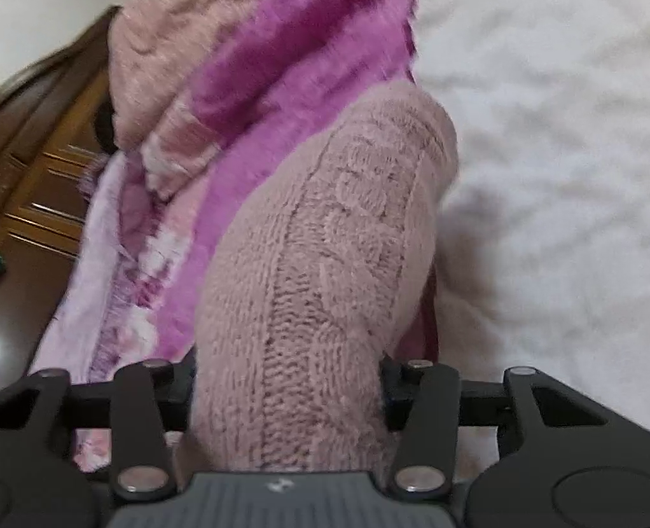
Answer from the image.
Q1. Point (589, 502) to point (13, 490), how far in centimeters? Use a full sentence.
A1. Point (13, 490) lies at a distance from point (589, 502) of about 7.5 centimetres.

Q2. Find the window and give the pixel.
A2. I don't see any window in this image.

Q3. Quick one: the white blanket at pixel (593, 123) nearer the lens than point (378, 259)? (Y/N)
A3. N

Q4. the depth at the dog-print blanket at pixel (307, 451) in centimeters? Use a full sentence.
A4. I can't find the dog-print blanket in this picture.

